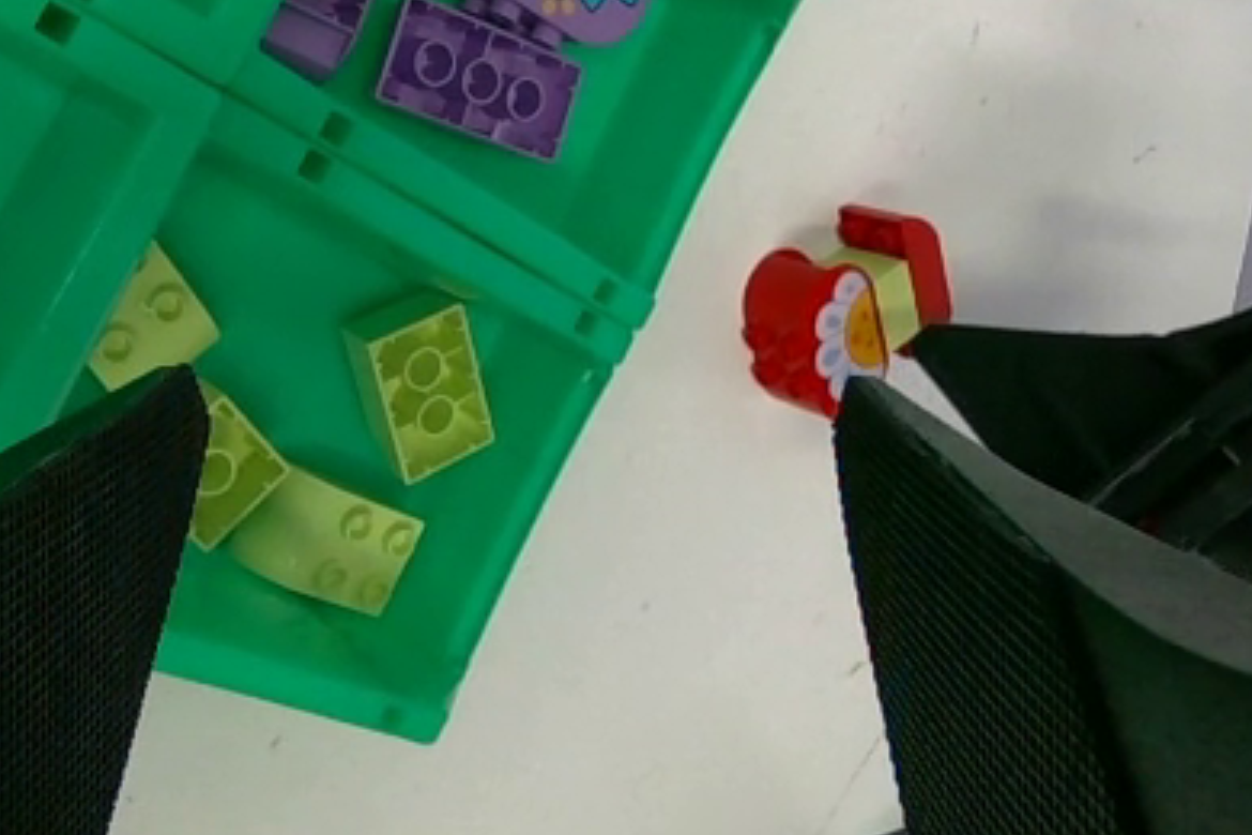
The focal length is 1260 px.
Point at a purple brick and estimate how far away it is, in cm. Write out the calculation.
Pixel: (473, 75)
Endpoints: (460, 131), (500, 26)
Size in the image = sqrt((500 - 460)^2 + (131 - 26)^2) = 112 px
Actual size ≈ 3.3 cm
Depth = focal length * actual size / size in the image = 1260 * 3.3 / 112 = 37.1 cm
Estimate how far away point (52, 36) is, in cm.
24.0
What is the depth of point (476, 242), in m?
0.308
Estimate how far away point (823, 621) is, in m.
0.531
